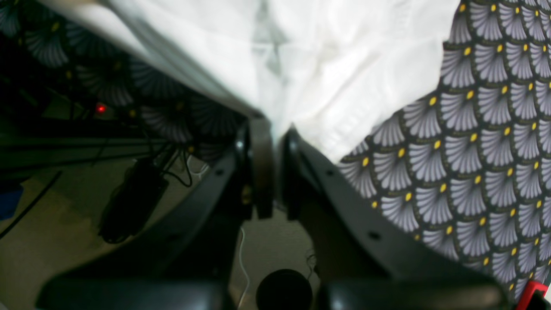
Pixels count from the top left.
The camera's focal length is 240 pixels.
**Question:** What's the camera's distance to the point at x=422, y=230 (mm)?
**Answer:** It's roughly 160 mm from the lens.

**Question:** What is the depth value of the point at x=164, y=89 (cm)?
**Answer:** Close to 13.4 cm.

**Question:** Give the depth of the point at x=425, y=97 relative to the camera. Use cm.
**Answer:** The camera is 15.5 cm from the point at x=425, y=97.

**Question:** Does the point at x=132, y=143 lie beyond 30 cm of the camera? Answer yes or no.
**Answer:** yes

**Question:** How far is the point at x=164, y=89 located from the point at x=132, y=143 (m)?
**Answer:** Approximately 0.459 m.

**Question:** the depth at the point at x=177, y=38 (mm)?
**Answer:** 107 mm, roughly.

